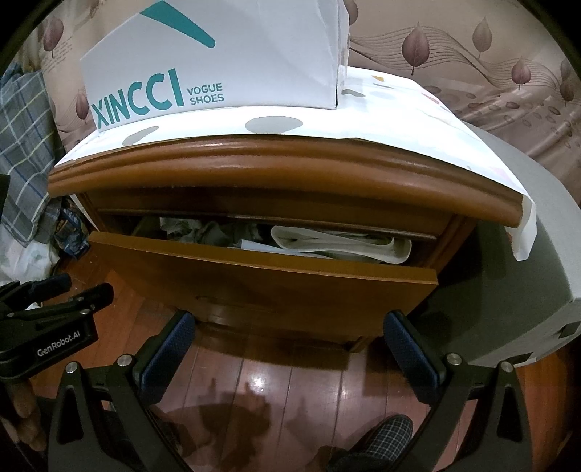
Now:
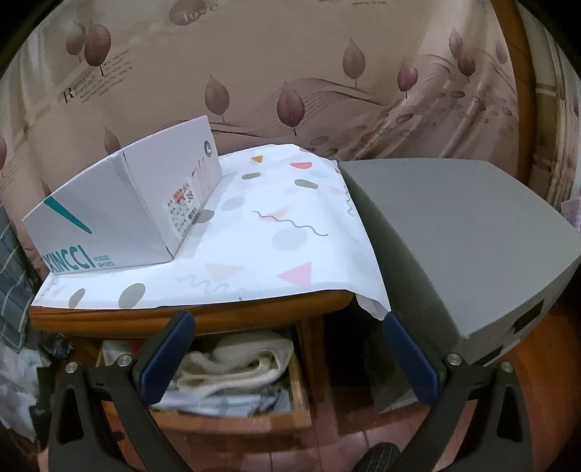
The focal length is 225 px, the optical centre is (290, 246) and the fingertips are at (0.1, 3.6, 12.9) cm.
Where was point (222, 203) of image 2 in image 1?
[367, 92]
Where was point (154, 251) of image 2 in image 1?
[314, 85]
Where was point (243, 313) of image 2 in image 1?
[441, 176]
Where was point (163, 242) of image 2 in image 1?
[334, 79]
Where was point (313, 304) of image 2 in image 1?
[498, 207]
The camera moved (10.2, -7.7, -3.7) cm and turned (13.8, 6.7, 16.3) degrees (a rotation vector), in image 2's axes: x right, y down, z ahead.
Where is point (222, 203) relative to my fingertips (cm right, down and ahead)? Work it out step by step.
Match in image 1: (367, 92)
Lens distortion: too large to triangulate
Estimated depth ≈ 27.2 cm
Right of the camera ≈ -8.6 cm
Down from the camera ≈ -5.5 cm
From the fingertips = (right, down, depth) - fingertips = (-8.6, -5.5, 27.2) - (0.1, 3.6, 12.9) = (-8.7, -9.1, 14.3) cm
Would closing now pinch that exact spot? no
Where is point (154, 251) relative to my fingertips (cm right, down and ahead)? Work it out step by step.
Match in image 1: (314, 85)
Lens distortion: too large to triangulate
Estimated depth ≈ 18.2 cm
Right of the camera ≈ -12.7 cm
Down from the camera ≈ 0.4 cm
From the fingertips = (right, down, depth) - fingertips = (-12.7, 0.4, 18.2) - (0.1, 3.6, 12.9) = (-12.8, -3.2, 5.3) cm
Would closing now pinch that exact spot? no
